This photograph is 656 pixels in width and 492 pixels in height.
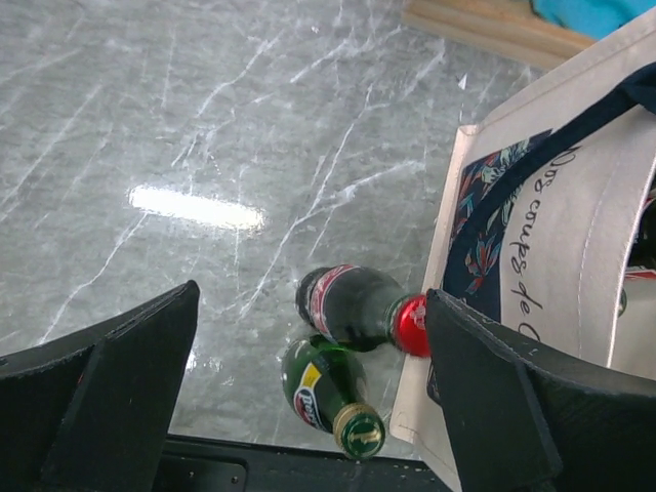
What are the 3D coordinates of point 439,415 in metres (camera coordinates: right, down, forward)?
(0.098, 0.146, 0.348)

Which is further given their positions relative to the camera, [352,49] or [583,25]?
[583,25]

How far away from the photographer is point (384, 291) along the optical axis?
8.14 inches

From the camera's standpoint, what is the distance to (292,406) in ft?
1.03

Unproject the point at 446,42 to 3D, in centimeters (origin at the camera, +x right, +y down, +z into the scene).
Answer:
(13.8, -23.7, 45.7)

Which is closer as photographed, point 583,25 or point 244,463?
point 244,463

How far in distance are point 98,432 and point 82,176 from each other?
1.176 feet

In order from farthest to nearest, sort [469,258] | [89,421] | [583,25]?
[583,25] → [469,258] → [89,421]

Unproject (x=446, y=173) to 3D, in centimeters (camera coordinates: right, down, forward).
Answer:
(13.3, -8.3, 44.4)

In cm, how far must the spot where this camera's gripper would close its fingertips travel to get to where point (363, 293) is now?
7.9

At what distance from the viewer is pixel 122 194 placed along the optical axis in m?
0.38

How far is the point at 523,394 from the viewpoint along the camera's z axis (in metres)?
0.07

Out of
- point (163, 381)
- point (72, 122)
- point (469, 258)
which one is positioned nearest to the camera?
point (163, 381)

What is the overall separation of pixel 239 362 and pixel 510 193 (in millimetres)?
283

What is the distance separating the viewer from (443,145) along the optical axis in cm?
44.6

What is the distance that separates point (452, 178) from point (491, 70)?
0.474 feet

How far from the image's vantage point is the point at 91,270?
1.218ft

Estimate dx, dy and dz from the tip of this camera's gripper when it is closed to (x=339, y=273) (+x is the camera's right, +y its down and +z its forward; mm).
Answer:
(15, -1, 120)

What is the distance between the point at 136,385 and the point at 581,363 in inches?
4.10

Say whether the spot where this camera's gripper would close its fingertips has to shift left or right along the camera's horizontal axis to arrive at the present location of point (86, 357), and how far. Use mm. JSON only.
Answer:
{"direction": "left", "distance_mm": 44}

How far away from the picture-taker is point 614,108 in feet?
0.67

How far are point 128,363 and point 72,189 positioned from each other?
0.34 meters

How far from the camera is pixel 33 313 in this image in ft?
1.18

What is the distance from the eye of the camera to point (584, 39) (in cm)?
43.1

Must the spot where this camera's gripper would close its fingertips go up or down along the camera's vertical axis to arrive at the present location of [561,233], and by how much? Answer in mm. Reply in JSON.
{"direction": "up", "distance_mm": 26}

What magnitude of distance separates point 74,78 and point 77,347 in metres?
0.40
